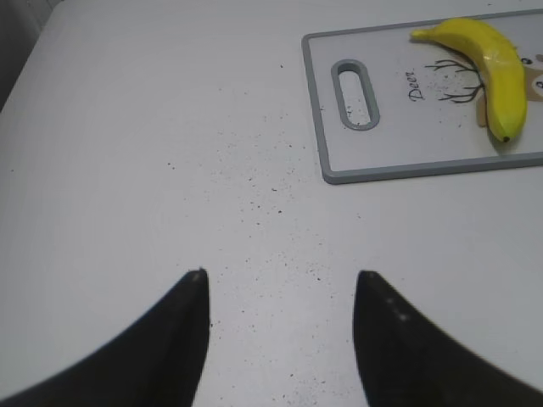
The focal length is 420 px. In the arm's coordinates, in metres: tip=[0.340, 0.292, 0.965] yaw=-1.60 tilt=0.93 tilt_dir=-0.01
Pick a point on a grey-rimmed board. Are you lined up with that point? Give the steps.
Grey-rimmed board: at (416, 133)
Where the gripper would land if lowered vertically: (283, 400)
Gap right in the picture ~ 0.132 m
Gap up in the picture ~ 0.239 m
Picture right, in the arm's axes = (cos(yaw), sin(yaw)) = (cos(-1.60), sin(-1.60)) = (-0.029, -1.000)
Picture up, in the arm's axes = (-sin(yaw), cos(yaw)) = (1.000, -0.029)
Move = gap right * picture right + gap up * picture up = 0.132 * (-0.029, -1.000) + 0.239 * (1.000, -0.029) = (0.235, -0.139) m
Goal = tip + move = (0.340, 0.292) + (0.235, -0.139) = (0.575, 0.153) m
Distance to move = sqrt(0.235**2 + (-0.139)**2) = 0.273 m
Lined up (within 0.02 m)? 0.273 >= 0.02, so no
